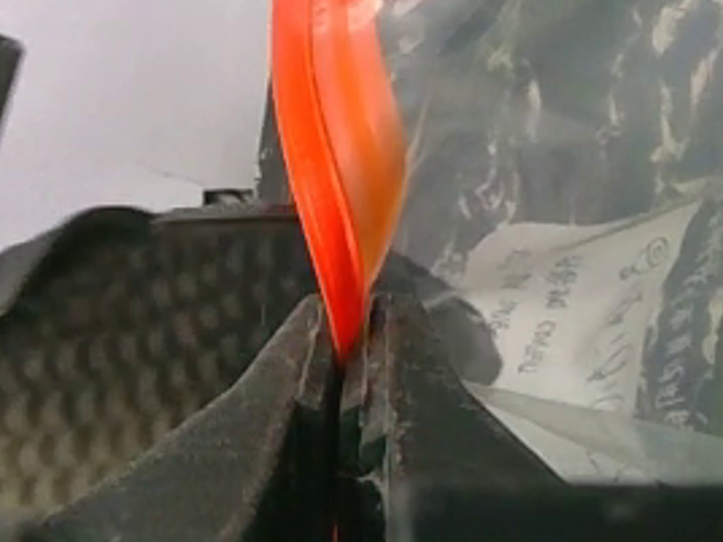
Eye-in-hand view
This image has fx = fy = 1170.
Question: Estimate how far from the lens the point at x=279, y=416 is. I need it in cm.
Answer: 10.4 cm.

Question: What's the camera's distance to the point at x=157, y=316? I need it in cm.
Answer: 17.8 cm.

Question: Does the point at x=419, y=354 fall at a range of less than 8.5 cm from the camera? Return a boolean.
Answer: False

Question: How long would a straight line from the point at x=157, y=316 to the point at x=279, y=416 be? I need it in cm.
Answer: 7.7 cm.

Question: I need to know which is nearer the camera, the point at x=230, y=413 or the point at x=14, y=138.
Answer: The point at x=230, y=413.

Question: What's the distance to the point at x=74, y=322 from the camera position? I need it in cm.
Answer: 17.4 cm.

